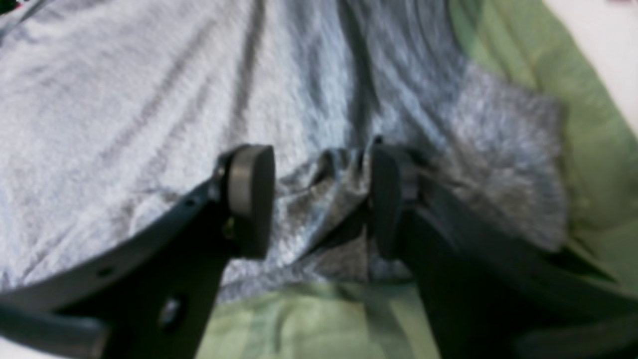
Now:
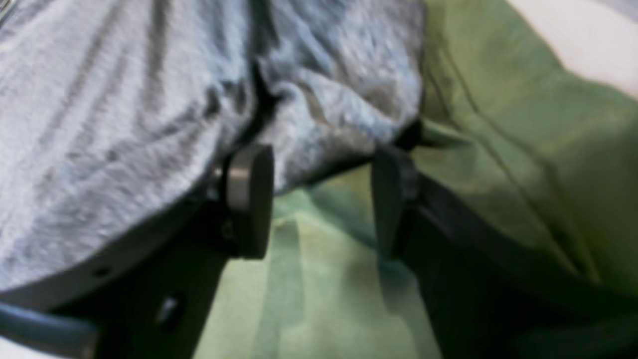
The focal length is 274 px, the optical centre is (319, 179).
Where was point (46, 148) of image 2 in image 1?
[111, 164]
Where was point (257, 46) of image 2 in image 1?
[360, 109]
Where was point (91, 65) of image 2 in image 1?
[170, 87]
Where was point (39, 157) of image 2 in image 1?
[102, 173]
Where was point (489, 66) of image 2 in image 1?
[609, 177]
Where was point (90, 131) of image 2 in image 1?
[164, 158]
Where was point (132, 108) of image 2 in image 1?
[214, 144]
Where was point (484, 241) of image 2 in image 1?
on the gripper
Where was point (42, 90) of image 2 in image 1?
[112, 102]
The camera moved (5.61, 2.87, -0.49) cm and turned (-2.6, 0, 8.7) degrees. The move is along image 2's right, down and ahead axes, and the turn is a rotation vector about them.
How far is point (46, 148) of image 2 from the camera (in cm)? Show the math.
In image 1: (111, 164)
Lens distortion: small
With the camera's turn undone = (111, 164) rotated by (2.6, 0, -8.7) degrees = (110, 183)
Shift in x = 110 - 46 = 64 px
Pixels from centre = 110 - 319 = -209 px
Depth = (focal length · move right - pixels from centre · move ahead) / shift = (274 · 5.61 - (-209) · (-0.49)) / 64 = (1537.14 - 102.41) / 64 = 1434.73 / 64 = 22.4 cm
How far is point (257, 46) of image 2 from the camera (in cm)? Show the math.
In image 1: (360, 109)
Lens distortion: small
With the camera's turn undone = (360, 109) rotated by (2.6, 0, -8.7) degrees = (348, 90)
Shift in x = 348 - 257 = 91 px
Pixels from centre = 348 - 319 = 29 px
Depth = (focal length · move right - pixels from centre · move ahead) / shift = (274 · 5.61 - 29 · (-0.49)) / 91 = (1537.14 - (-14.21)) / 91 = 1551.35 / 91 = 17.0 cm
